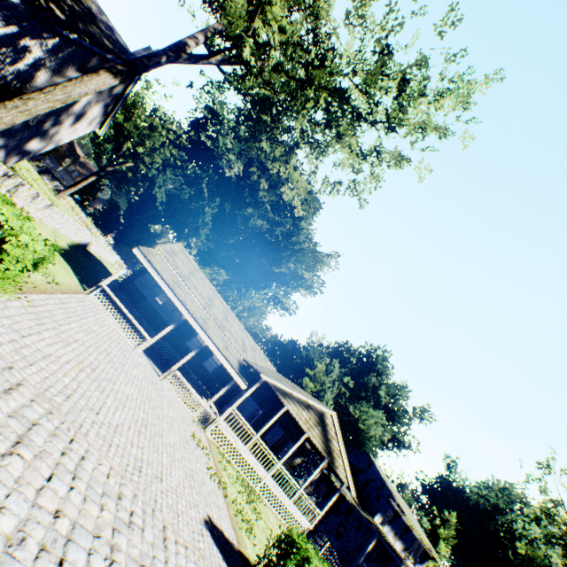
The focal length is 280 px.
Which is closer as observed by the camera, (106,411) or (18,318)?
(18,318)

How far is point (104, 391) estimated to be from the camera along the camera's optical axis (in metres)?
8.35

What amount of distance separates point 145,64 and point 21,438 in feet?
39.4

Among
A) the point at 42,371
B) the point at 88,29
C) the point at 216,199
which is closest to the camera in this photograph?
the point at 42,371

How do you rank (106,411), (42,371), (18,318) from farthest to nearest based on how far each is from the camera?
1. (106,411)
2. (18,318)
3. (42,371)

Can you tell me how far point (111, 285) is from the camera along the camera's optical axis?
17609mm

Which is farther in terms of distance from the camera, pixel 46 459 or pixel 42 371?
pixel 42 371

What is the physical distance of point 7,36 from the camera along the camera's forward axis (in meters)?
13.6

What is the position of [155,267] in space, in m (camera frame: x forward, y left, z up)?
(15.59, 7.04, 0.90)

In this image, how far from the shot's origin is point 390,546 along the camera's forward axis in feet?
80.4

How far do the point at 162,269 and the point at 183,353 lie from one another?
705 centimetres

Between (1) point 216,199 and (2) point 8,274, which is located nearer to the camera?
(2) point 8,274

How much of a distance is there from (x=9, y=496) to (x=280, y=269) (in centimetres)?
4792

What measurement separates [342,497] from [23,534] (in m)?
32.3

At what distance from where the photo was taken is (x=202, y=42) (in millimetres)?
11875

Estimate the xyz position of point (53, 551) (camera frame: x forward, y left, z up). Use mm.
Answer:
(3580, 2903, -3384)

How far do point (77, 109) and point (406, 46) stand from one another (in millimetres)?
21782

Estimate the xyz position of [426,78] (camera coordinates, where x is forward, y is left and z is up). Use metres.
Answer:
(13.33, -6.73, 9.64)

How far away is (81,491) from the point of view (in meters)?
4.71

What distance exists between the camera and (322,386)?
49.8m

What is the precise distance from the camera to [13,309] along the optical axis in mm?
7062

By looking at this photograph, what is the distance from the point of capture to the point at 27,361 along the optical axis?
605cm

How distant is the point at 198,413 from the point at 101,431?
35.8 ft
